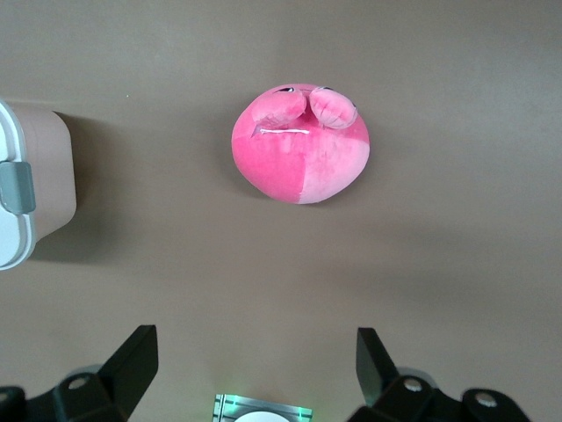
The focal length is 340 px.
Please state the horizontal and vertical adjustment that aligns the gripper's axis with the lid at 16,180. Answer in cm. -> 31.0 centimetres to the left / 6.9 centimetres up
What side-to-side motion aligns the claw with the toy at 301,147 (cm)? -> 3.5 centimetres to the right
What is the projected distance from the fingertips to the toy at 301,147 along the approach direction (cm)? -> about 25.7 centimetres
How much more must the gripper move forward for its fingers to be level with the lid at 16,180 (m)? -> about 0.257 metres
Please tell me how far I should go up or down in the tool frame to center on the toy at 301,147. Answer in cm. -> 10.8 centimetres up
